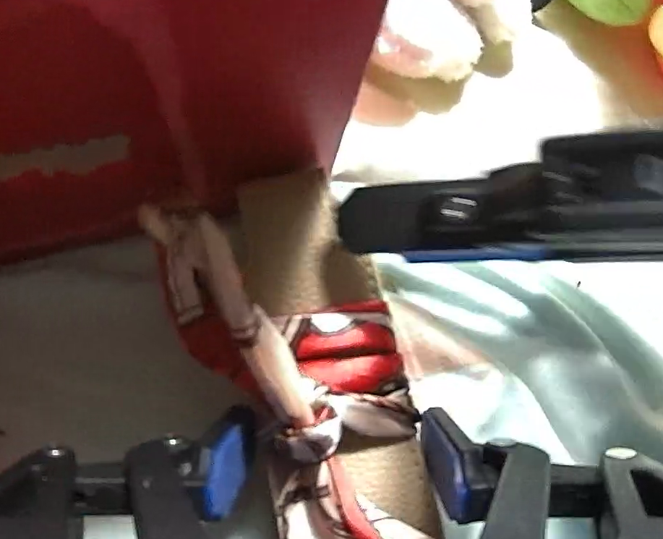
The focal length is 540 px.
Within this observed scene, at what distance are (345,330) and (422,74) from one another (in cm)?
12.4

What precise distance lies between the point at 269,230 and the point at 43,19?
0.091 meters

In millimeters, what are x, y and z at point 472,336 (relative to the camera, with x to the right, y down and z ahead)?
(49, 23, 183)

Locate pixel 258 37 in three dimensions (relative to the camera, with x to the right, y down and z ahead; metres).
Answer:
(-0.017, -0.054, 0.117)

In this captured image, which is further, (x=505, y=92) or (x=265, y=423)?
(x=505, y=92)

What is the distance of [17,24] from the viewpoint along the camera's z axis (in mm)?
86

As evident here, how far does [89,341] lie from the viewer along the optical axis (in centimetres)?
16.3

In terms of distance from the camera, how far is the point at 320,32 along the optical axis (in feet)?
0.398

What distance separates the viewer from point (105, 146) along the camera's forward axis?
0.134 meters

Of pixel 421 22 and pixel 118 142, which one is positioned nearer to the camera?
pixel 118 142

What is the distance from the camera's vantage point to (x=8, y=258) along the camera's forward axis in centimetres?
16.6

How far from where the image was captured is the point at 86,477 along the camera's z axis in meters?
0.089

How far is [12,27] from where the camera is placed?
0.086 meters

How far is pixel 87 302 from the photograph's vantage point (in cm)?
16.7

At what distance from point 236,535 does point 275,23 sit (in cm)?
14.4

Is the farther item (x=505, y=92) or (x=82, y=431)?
(x=505, y=92)

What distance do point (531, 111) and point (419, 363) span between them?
13.6cm

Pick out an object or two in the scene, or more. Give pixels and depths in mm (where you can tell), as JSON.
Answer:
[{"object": "big red cardboard box", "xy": [43, 59], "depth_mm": 98}, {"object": "beige ring", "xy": [292, 240]}, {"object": "red patterned scarf", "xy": [332, 363], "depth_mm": 146}]
